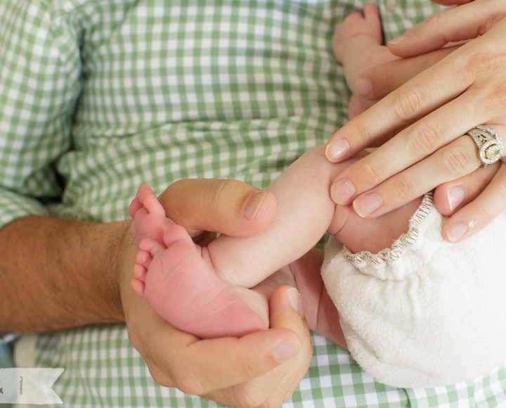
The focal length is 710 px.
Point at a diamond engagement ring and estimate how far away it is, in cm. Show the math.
Location: (487, 144)
Opposite edges: (478, 126), (495, 162)
Apparent size = sqrt((495 - 478)^2 + (162 - 126)^2) = 40 px
True size: about 2.1 cm
Depth = focal length * true size / apparent size = 710 * 2.1 / 40 = 37.3 cm
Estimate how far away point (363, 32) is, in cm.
51.1
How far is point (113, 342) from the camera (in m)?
0.49
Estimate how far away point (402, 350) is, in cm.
38.9
